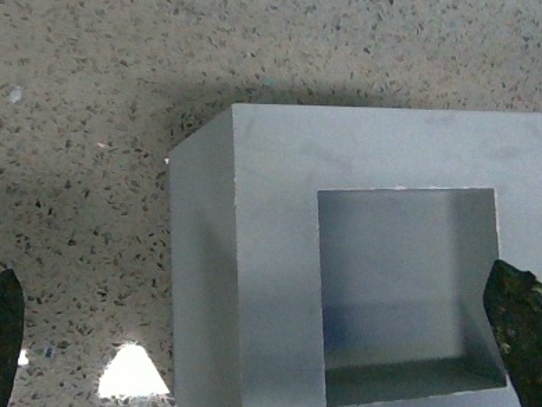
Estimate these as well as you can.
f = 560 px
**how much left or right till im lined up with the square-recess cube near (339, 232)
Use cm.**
2.7 centimeters to the right

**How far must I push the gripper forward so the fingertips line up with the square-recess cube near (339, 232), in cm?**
3.8 centimeters

